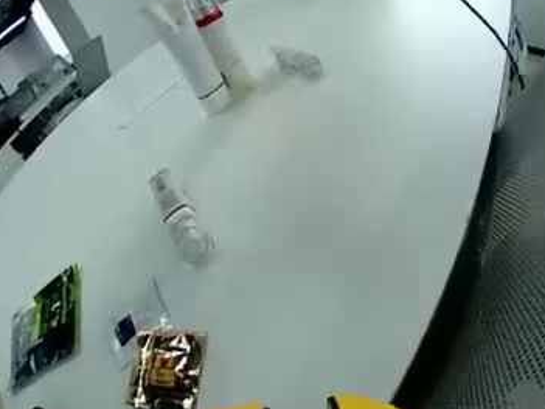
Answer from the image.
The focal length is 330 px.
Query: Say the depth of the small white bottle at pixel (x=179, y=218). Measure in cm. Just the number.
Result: 27.5
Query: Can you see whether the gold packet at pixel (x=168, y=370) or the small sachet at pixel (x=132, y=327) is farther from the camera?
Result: small sachet
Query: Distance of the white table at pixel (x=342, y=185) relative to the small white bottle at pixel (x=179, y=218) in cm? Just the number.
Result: 14.1
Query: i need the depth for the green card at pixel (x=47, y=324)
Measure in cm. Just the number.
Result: 29.4
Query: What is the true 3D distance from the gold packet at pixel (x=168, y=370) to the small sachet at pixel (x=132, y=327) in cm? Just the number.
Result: 6.1
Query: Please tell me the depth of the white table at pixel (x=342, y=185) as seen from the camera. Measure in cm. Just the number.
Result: 27.3
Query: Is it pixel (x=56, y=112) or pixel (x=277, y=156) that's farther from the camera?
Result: pixel (x=56, y=112)
